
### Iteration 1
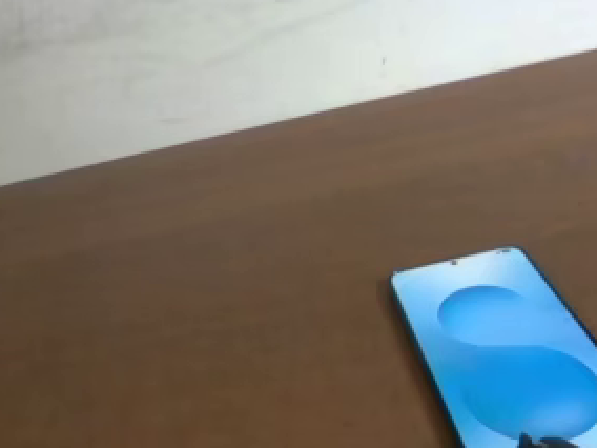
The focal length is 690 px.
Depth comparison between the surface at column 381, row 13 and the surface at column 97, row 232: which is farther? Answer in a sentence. The surface at column 381, row 13, it's more distant.
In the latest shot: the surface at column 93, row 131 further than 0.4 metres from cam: Yes.

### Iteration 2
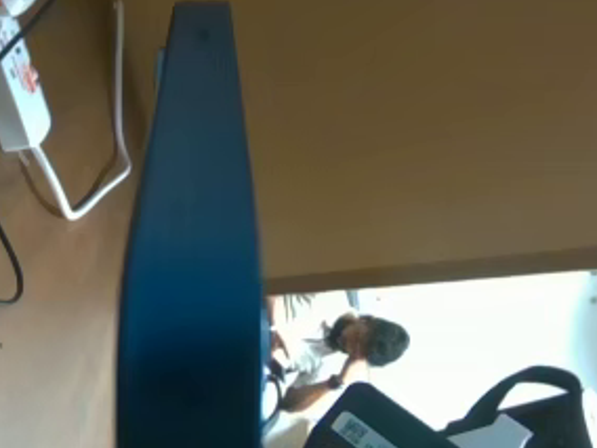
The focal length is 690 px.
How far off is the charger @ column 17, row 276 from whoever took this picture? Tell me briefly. Roughly 0.504 metres from the viewpoint.
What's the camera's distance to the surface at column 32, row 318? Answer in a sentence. That's 0.521 metres.
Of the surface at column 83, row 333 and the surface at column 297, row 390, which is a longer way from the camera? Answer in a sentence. The surface at column 297, row 390 is more distant.
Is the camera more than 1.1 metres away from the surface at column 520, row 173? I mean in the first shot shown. No.
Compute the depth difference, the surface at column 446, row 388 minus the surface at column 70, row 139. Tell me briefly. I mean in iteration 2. About 2.310 metres further away.
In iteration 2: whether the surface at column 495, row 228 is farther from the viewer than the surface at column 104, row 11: Yes.
